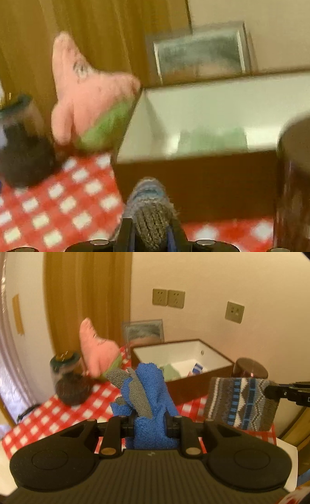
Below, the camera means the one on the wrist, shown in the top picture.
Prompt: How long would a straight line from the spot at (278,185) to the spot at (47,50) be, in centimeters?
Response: 57.7 cm

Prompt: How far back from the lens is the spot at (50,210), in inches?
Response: 21.6 in

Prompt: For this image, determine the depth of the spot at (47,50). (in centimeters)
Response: 69.3 cm

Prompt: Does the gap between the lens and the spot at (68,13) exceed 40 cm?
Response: yes

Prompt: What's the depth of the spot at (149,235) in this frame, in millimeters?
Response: 115 mm

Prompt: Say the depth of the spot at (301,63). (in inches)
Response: 25.5 in

